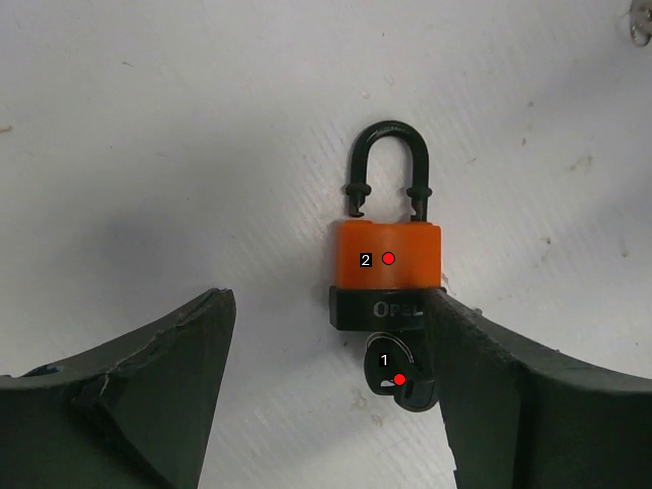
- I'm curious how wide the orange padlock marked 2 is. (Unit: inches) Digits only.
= 1.6
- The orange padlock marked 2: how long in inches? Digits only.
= 3.3
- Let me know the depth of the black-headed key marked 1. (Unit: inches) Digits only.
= 6.2
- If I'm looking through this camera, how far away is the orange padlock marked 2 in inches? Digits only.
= 6.0
